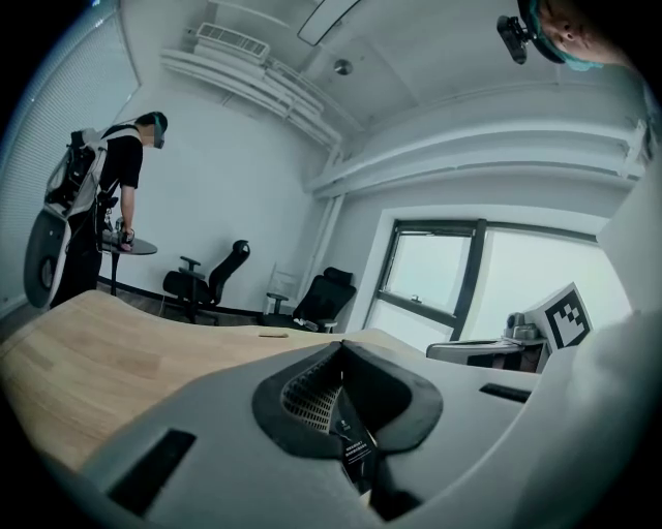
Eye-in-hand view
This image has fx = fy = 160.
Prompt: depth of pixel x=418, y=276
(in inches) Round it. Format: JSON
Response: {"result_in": 60}

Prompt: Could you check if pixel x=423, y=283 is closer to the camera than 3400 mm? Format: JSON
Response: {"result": true}

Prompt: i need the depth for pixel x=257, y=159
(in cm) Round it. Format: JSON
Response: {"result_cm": 174}

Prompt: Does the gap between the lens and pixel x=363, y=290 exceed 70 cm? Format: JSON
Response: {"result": true}

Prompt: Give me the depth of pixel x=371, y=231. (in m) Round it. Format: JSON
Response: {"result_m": 1.70}

